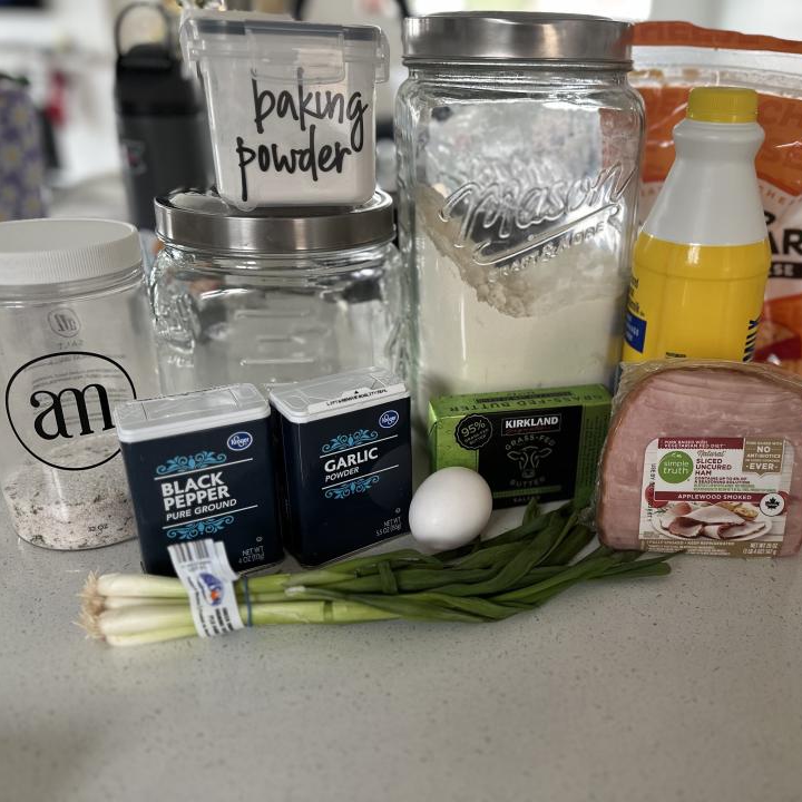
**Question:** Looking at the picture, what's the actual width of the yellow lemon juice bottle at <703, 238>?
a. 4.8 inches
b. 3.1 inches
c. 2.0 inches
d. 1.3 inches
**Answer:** b. 3.1 inches

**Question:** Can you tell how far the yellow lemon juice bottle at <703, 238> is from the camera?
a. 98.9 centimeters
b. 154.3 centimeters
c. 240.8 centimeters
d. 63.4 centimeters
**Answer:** d. 63.4 centimeters

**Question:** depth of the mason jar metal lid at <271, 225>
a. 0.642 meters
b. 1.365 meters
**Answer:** a. 0.642 meters

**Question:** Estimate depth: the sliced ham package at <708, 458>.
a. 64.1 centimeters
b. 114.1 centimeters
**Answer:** a. 64.1 centimeters

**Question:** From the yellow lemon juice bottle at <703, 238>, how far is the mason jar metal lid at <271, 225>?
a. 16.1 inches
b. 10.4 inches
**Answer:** b. 10.4 inches

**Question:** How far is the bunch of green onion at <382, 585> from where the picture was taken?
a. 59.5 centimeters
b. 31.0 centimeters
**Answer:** a. 59.5 centimeters

